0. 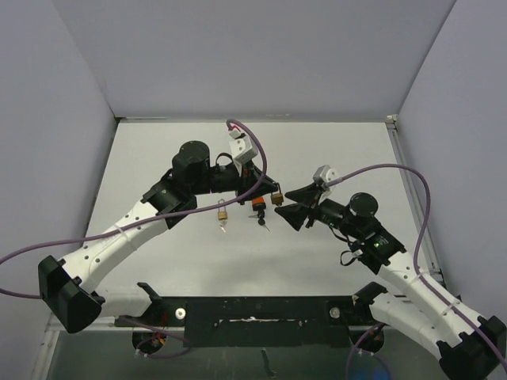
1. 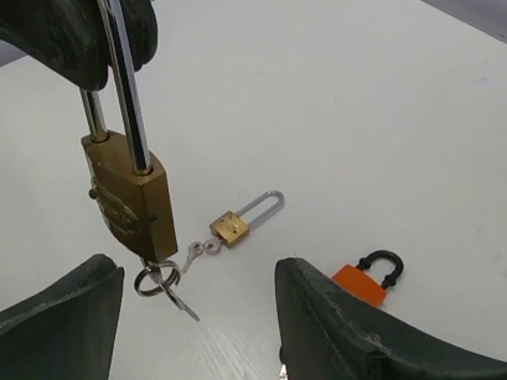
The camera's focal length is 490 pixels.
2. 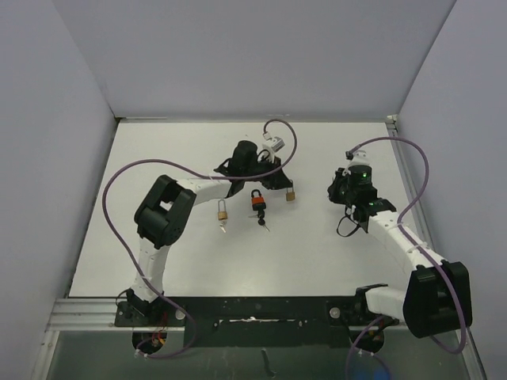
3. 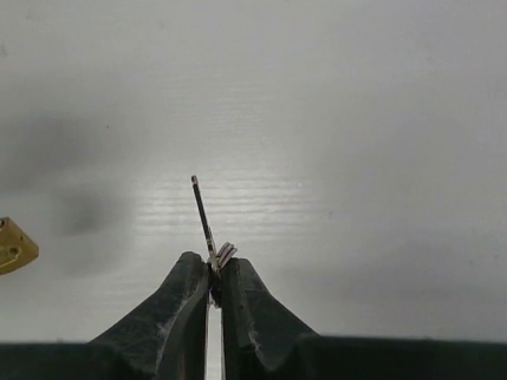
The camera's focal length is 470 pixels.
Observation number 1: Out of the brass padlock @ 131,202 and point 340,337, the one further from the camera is the brass padlock @ 131,202.
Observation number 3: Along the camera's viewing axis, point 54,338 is 27.3 cm out.
